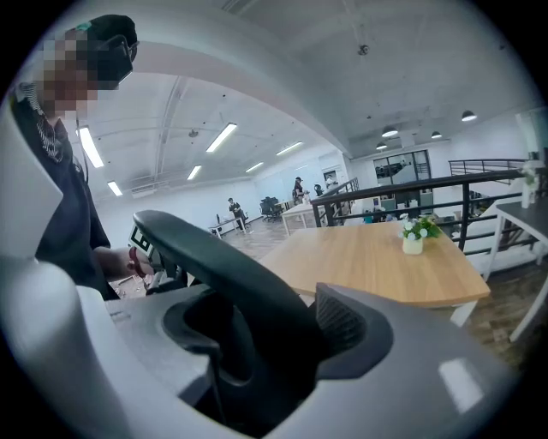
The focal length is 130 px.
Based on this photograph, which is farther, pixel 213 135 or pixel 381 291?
pixel 213 135

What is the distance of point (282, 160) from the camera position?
5884 mm

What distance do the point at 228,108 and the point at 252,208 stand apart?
191.66 inches

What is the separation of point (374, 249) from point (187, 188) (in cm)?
665.5

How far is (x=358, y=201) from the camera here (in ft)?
14.543

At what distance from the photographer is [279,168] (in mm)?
5961

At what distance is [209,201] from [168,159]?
2.633 m

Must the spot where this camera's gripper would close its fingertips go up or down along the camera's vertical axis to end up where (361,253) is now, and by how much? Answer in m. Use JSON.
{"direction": "down", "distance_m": 0.150}

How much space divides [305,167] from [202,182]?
483.8 cm

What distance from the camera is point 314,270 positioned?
673 mm

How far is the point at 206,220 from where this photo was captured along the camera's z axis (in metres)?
5.743

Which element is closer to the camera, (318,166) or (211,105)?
(211,105)

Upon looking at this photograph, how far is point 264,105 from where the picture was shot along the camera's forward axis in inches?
112.37

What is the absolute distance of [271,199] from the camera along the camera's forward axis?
19.241ft

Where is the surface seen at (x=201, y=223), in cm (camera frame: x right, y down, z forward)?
(-346.2, 22.5, 559.7)

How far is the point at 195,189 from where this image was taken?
541.0 centimetres

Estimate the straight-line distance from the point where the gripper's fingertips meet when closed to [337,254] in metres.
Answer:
0.768

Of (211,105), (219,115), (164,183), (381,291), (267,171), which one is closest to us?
(381,291)

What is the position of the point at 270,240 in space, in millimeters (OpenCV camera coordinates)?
(-155, 667, 3884)

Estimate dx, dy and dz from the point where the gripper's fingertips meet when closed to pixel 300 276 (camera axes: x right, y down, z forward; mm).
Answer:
(146, 261, 551)

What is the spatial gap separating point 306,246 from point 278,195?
5.269m

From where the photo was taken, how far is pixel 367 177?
6.261 meters

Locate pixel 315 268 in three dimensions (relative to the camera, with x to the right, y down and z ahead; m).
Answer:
(0.227, 0.283, 0.683)

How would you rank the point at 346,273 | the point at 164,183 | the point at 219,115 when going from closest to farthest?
the point at 346,273 → the point at 219,115 → the point at 164,183

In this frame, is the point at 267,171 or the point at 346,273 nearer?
the point at 346,273

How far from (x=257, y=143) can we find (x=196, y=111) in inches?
125.33

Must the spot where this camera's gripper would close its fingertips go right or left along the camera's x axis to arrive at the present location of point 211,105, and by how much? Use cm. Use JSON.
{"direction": "left", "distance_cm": 149.5}
